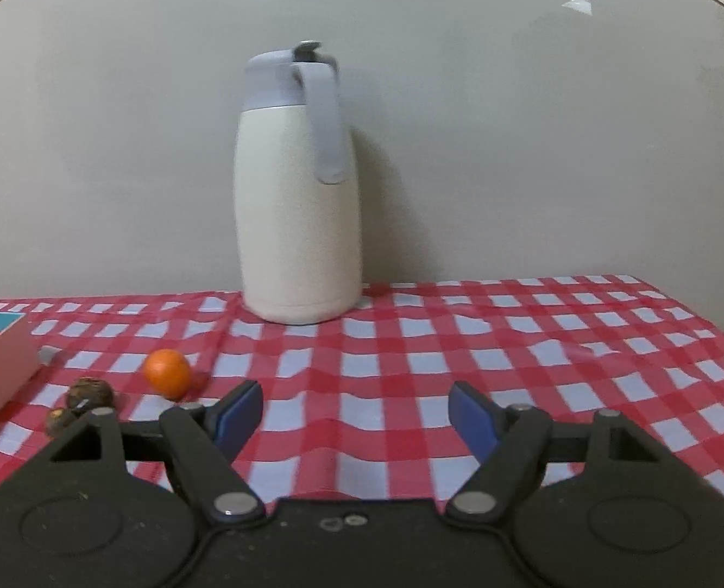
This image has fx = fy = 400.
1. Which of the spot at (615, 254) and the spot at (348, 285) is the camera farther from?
Farther: the spot at (615, 254)
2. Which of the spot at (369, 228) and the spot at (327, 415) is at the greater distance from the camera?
The spot at (369, 228) sits farther back.
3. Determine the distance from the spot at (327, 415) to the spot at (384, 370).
It's about 0.079 m.
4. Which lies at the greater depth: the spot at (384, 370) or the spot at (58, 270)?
The spot at (58, 270) lies farther out.
